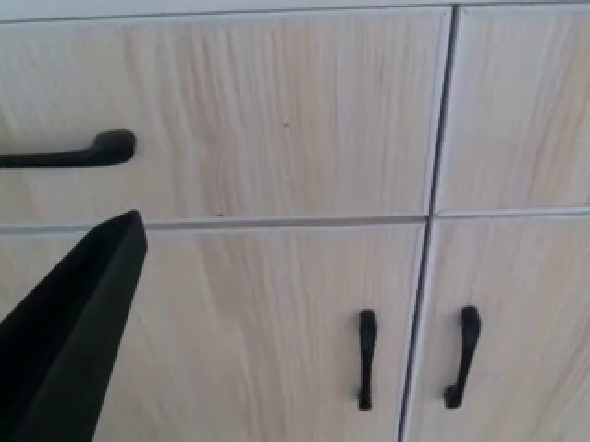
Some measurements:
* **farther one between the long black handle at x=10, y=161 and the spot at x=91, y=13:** The long black handle at x=10, y=161.
